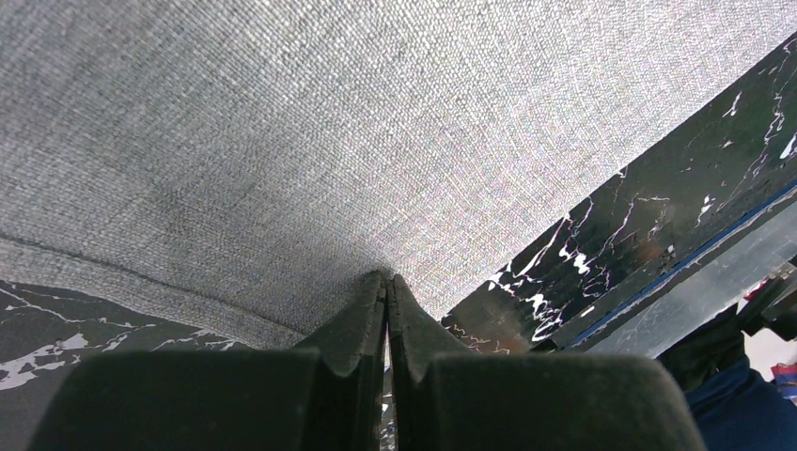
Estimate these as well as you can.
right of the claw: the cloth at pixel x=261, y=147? No
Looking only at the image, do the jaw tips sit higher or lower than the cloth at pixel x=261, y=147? Lower
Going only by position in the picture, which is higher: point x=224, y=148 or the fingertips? Point x=224, y=148
